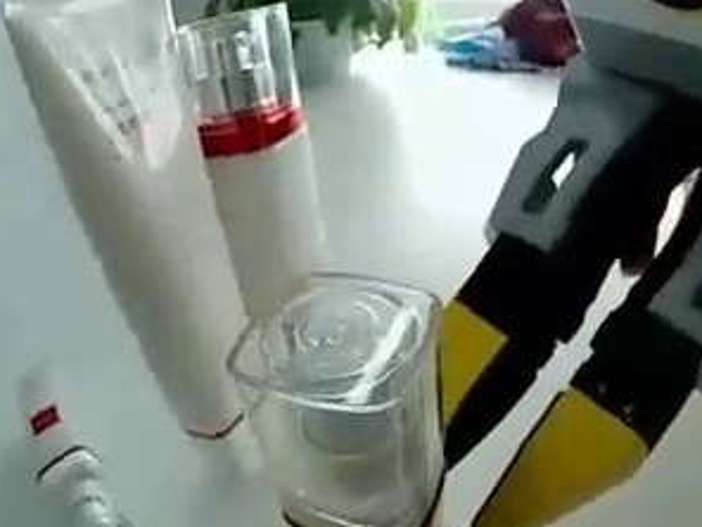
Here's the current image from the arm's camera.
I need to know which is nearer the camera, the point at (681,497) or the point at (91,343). The point at (681,497).
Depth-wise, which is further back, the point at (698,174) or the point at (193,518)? The point at (193,518).
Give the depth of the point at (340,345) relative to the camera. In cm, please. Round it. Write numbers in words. Seven centimetres.
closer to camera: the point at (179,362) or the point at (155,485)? The point at (179,362).
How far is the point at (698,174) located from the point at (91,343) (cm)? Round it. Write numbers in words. Thirty-two centimetres.
